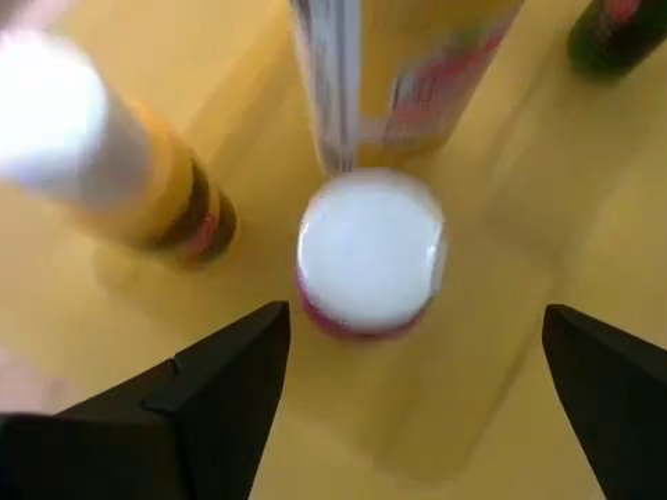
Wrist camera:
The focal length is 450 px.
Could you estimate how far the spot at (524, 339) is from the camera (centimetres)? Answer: 17.2 cm
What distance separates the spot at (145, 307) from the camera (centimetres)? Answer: 18.0 cm
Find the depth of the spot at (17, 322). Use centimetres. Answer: 18.0 cm
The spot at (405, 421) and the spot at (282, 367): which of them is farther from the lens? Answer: the spot at (405, 421)
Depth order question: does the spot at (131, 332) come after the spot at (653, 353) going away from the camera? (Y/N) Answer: Y
